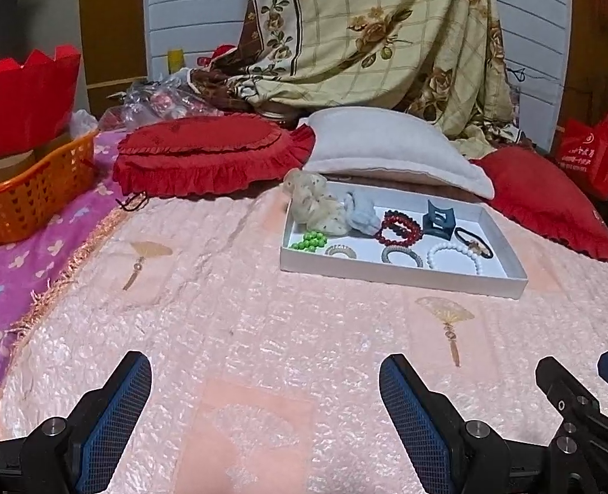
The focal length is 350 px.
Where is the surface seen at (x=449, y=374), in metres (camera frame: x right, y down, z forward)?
(0.147, 0.122, 0.304)

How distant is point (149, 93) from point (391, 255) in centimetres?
94.6

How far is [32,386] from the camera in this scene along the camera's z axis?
234mm

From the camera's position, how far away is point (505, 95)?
101.7 centimetres

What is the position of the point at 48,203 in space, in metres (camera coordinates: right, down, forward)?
(-0.447, -0.088, 0.487)

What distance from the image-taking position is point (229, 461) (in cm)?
21.9

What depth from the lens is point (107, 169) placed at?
672 millimetres

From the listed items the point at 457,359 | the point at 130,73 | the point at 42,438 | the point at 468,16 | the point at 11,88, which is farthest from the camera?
the point at 130,73

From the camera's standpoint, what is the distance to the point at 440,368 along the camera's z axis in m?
0.31

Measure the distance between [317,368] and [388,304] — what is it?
124mm

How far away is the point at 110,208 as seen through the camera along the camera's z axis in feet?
1.74

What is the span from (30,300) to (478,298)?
572 mm

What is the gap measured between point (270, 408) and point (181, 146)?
46.5 cm

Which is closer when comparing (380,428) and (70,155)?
(380,428)

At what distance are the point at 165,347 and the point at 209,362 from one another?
4.7cm

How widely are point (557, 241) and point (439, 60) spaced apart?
2.436 feet

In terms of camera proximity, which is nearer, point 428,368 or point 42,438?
point 42,438

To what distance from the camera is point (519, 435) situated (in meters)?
0.24

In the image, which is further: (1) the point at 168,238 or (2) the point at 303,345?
(1) the point at 168,238

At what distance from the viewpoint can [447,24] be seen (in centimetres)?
90.9

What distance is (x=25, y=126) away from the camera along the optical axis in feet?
1.32

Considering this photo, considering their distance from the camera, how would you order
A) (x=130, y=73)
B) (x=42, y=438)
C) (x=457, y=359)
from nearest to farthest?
(x=42, y=438)
(x=457, y=359)
(x=130, y=73)

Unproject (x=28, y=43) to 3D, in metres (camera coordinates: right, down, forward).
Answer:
(-1.321, -1.072, 1.084)
